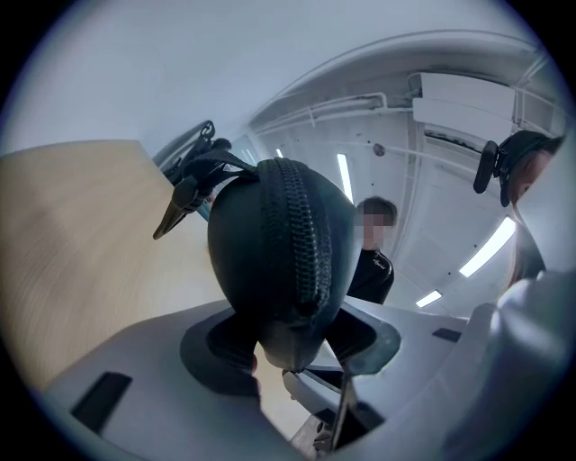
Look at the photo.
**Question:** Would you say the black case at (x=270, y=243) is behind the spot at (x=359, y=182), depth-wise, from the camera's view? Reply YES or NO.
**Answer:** NO

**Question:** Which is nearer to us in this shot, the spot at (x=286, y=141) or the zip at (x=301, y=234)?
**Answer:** It looks like the zip at (x=301, y=234) is nearer.

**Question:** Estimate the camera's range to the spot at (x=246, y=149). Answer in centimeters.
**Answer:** 430.9 cm or so.

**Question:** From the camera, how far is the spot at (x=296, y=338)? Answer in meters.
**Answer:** I'd say 0.067 m.

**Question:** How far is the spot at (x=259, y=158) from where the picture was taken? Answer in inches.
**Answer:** About 182.5 in.

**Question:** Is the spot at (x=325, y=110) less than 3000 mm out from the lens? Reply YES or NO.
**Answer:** YES

